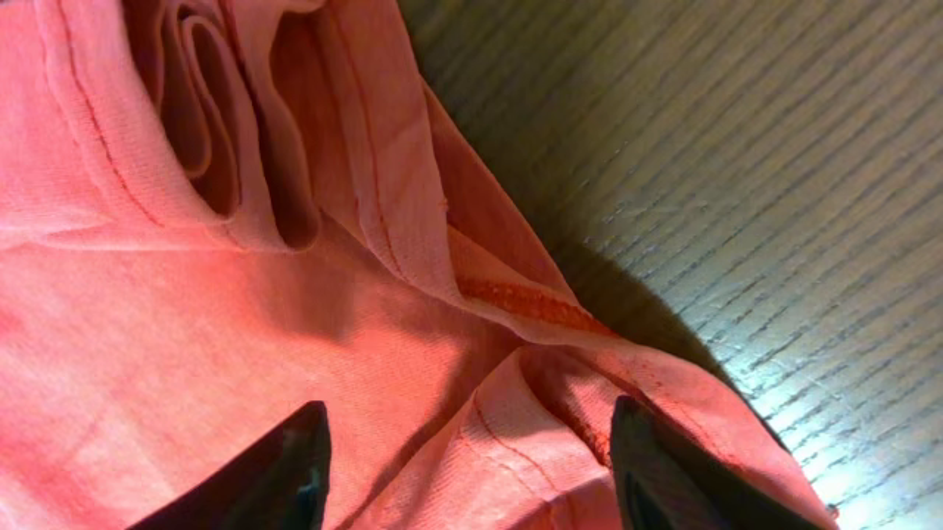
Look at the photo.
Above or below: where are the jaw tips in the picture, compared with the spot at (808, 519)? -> Above
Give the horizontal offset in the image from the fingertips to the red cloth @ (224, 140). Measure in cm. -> 4.4 to the left
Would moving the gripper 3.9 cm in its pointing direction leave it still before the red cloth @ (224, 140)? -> No
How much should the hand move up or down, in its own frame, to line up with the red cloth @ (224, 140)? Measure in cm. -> 5.5 up
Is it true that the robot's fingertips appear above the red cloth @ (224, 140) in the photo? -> No
